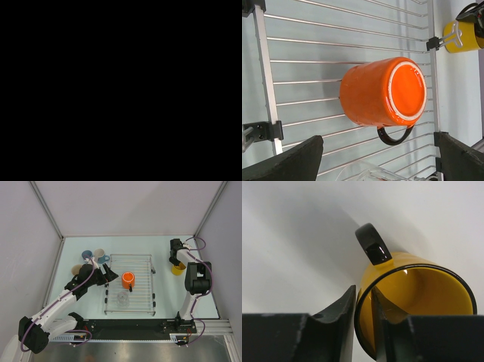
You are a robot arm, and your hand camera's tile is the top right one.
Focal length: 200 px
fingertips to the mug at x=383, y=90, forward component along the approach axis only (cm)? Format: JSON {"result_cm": 7.5}
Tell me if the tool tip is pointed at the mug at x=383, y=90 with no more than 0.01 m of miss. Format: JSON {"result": false}
